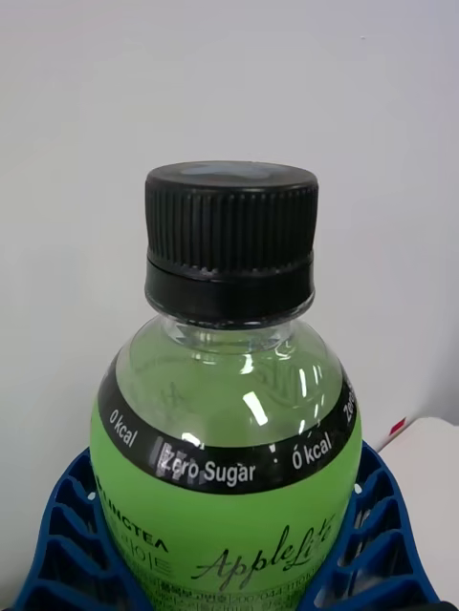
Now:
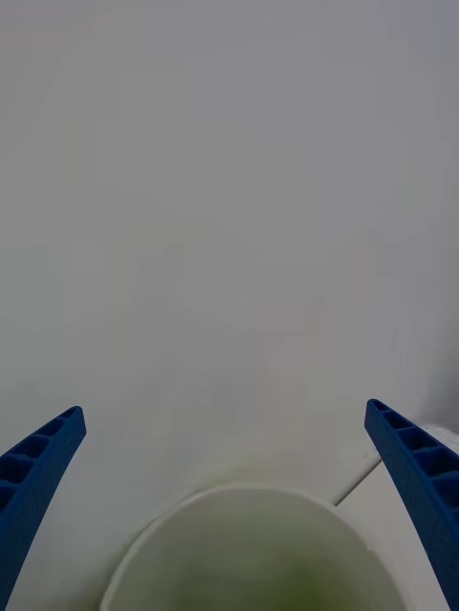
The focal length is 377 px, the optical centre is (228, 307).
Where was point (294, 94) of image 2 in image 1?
[296, 64]
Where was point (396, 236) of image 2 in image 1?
[403, 218]
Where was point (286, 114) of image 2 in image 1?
[288, 84]
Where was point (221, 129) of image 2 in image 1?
[220, 96]
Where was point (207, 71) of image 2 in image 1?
[207, 36]
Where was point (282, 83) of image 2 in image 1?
[284, 53]
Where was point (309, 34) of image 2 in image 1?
[313, 3]
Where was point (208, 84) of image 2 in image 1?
[208, 50]
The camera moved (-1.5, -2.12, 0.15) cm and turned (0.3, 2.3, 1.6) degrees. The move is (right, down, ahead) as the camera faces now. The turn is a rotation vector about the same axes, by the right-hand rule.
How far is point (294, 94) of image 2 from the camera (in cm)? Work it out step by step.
Match in image 1: (296, 64)
Lens distortion: small
Corrected for the turn = (296, 64) rotated by (-0.3, -2.3, -1.6) degrees = (274, 67)
Shift in y = 67 − 94 = -27 px
Pixels from centre = 67 − 307 = -240 px
Depth = (focal length × move down − pixels from centre × move ahead) / shift = (377 × (-2.12) − (-240) × 0.15) / (-27) = (-799.24 − (-36)) / (-27) = -763.24 / (-27) = 28.3 cm
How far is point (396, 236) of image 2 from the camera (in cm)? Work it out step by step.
Match in image 1: (403, 218)
Lens distortion: small
Corrected for the turn = (403, 218) rotated by (-0.3, -2.3, -1.6) degrees = (382, 217)
Shift in y = 217 − 236 = -19 px
Pixels from centre = 217 − 307 = -90 px
Depth = (focal length × move down − pixels from centre × move ahead) / shift = (377 × (-2.12) − (-90) × 0.15) / (-19) = (-799.24 − (-13.5)) / (-19) = -785.74 / (-19) = 41.4 cm
